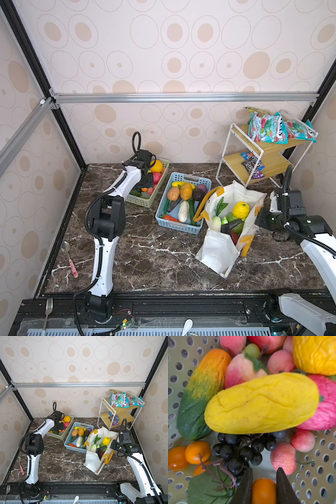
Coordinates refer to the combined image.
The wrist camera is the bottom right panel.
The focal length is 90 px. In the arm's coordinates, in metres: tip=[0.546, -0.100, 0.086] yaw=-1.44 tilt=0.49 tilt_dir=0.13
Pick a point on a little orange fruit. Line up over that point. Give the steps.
Little orange fruit: pixel (264, 490)
Where the gripper would land: (263, 474)
Gap right in the image ≈ 0.001 m
Gap up in the image ≈ 0.000 m
Image right, in the arm's axes = (cos(yaw), sin(yaw)) = (cos(-1.44), sin(-1.44)) = (0.130, -0.991)
Image up, in the arm's axes = (-sin(yaw), cos(yaw)) = (0.991, 0.130)
Move = gap right × image right + gap up × image up = 0.001 × (0.130, -0.991) + 0.000 × (0.991, 0.130) = (0.000, -0.001) m
Goal = tip + move = (0.546, -0.100) + (0.000, -0.001) = (0.546, -0.101) m
Distance to move = √(0.000² + (-0.001)²) = 0.001 m
Lined up before moving (within 0.02 m)? 0.001 < 0.02, so yes
